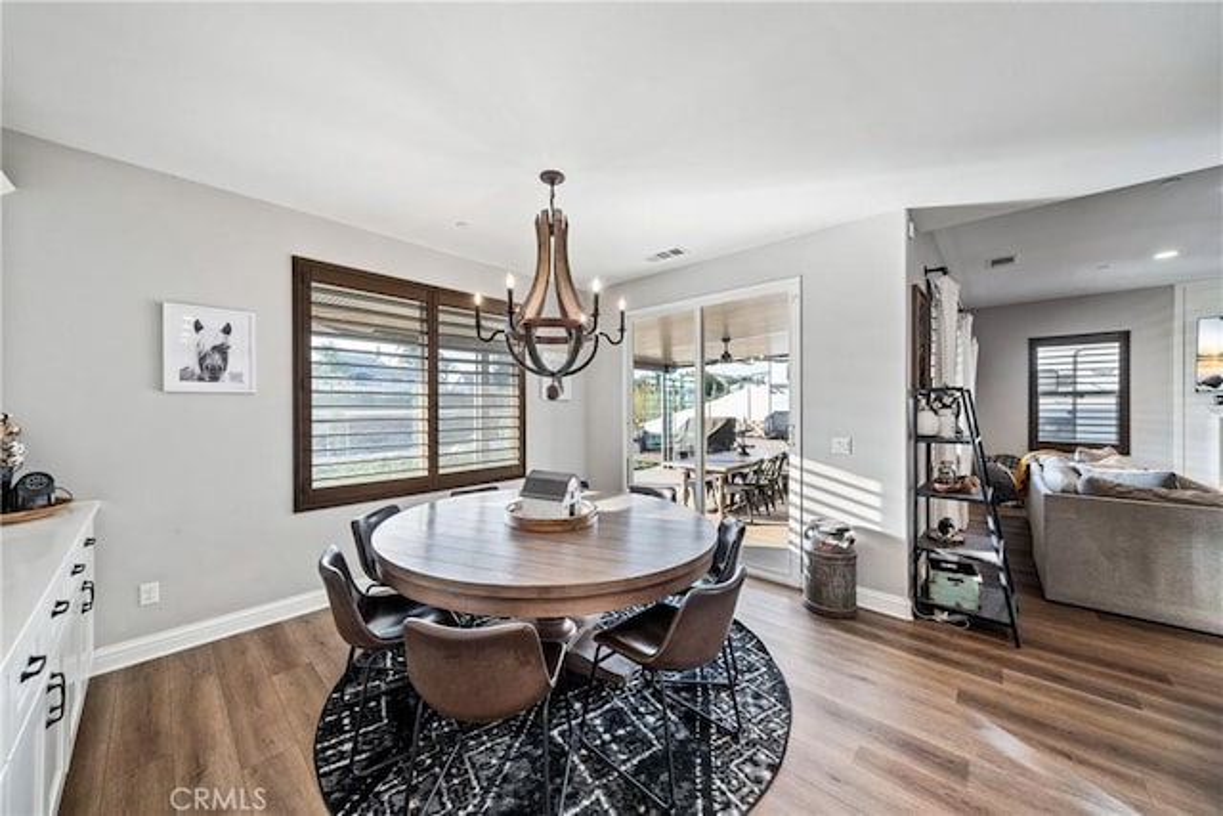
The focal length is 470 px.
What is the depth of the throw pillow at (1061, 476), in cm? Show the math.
Endpoints: (1041, 474), (1078, 474)
Physical size ≈ 30.2 cm
Size in the image = 1078 − 1041 = 37 px
Distance from the camera = focal length × physical size ÷ size in the image = 470 × 30.2 ÷ 37 = 383.6 cm
